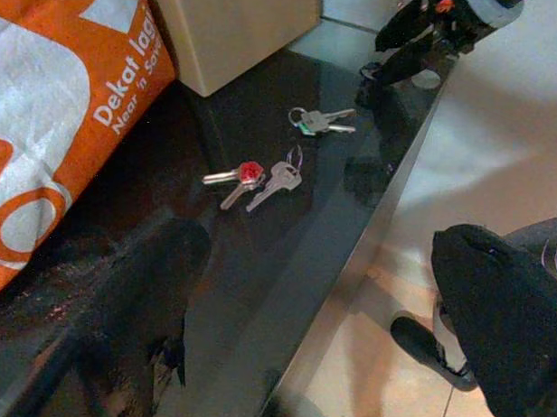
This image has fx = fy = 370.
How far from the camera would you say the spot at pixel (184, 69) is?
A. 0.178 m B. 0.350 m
B

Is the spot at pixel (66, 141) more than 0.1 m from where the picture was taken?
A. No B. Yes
B

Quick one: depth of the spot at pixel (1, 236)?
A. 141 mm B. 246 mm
B

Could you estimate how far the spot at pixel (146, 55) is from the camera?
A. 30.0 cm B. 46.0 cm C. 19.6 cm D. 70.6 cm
A

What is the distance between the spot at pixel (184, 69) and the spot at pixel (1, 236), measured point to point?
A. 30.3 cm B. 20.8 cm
B

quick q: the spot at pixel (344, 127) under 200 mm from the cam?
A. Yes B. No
B

